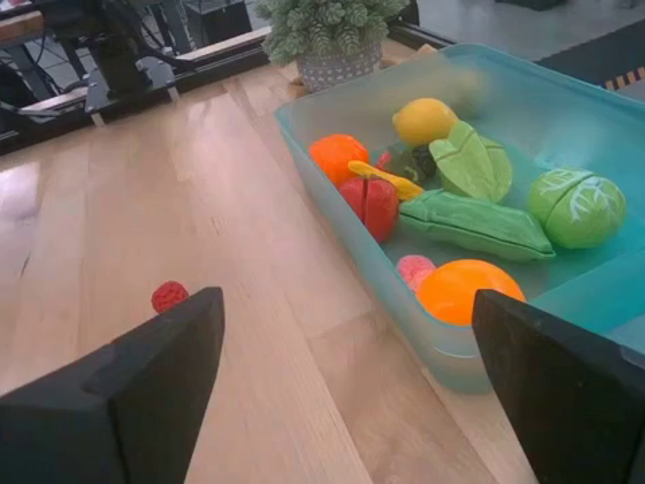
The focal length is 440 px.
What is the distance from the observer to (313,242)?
327 mm

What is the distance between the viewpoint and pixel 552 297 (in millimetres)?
181

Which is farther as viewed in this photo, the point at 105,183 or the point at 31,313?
the point at 105,183

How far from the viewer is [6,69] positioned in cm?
171.7

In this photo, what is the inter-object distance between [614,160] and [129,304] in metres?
0.351

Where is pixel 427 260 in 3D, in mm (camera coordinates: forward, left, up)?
(262, -63, -11)

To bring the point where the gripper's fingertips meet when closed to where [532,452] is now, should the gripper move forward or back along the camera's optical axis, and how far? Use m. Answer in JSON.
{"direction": "back", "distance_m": 0.024}

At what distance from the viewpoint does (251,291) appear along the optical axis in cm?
30.2

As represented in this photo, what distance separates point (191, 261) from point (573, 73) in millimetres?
2618

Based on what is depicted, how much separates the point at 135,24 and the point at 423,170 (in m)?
0.448

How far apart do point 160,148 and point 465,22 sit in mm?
3442

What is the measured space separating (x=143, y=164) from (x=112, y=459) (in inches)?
18.47

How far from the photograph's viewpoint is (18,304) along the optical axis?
1.103ft

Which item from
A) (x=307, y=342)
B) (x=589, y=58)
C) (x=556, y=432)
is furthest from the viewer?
(x=589, y=58)

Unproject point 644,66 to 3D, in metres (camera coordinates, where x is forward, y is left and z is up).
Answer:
(2.240, -1.652, 0.901)

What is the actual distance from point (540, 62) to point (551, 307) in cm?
278.1

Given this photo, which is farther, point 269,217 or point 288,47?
point 288,47

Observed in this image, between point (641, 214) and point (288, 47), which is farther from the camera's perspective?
point (288, 47)

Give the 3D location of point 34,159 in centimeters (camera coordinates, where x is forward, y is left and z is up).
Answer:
(54.7, 37.2, 10.7)

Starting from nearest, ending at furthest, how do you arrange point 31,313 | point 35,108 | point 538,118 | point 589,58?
point 31,313
point 538,118
point 35,108
point 589,58

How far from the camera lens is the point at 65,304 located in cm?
32.6

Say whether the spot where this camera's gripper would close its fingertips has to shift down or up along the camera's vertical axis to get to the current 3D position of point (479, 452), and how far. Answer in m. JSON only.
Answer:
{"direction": "down", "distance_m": 0.079}

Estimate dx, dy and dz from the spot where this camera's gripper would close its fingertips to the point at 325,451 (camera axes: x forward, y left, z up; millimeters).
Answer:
(103, 7, -84)

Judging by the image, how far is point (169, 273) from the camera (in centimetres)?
33.1

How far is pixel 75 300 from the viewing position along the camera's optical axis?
1.075 feet

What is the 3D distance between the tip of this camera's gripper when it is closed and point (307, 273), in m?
0.196

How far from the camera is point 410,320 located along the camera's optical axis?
0.219m
